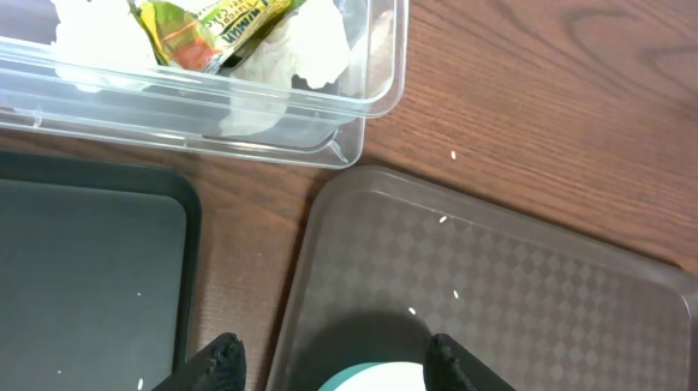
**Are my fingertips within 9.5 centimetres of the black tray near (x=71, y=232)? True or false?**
False

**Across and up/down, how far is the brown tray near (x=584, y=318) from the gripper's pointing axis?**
Right 21.9 centimetres / down 15.6 centimetres

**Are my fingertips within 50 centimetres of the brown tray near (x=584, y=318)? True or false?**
True

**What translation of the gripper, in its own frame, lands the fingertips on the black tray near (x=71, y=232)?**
Left 15.4 centimetres / down 3.7 centimetres / forward 13.1 centimetres

